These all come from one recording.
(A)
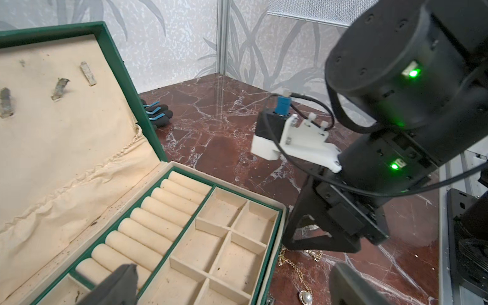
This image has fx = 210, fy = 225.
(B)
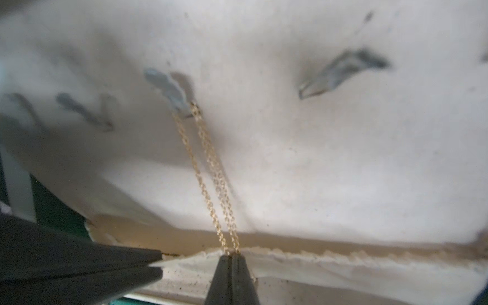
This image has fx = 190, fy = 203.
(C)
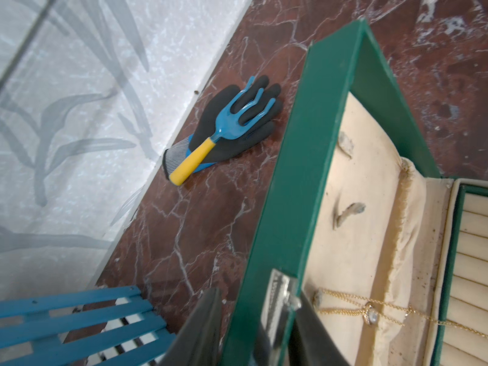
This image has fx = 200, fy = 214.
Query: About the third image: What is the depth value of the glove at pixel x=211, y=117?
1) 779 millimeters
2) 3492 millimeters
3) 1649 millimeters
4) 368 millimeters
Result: 4
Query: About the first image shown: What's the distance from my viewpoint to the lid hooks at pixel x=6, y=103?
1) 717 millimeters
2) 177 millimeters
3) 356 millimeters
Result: 2
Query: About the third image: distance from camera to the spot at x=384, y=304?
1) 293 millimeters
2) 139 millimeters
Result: 2
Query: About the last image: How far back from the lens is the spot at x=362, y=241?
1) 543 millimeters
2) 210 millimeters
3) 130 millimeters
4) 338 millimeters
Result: 3
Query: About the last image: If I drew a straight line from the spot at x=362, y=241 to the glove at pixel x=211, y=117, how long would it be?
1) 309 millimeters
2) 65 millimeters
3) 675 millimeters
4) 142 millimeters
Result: 1
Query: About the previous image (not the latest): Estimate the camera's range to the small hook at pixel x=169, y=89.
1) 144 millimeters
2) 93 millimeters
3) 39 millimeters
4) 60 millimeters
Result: 4
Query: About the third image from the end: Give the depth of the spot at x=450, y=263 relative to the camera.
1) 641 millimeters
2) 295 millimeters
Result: 2
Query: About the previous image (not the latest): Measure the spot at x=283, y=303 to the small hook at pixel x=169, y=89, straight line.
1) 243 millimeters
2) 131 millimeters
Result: 2
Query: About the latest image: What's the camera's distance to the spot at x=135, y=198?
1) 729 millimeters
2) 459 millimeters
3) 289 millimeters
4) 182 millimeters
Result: 2
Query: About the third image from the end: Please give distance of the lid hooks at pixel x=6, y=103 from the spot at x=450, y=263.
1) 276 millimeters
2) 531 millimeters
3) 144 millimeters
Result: 2
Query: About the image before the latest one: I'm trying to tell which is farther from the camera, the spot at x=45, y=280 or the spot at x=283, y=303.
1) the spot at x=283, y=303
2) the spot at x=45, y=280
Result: 1
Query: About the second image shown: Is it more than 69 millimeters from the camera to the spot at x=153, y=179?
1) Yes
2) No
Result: 1
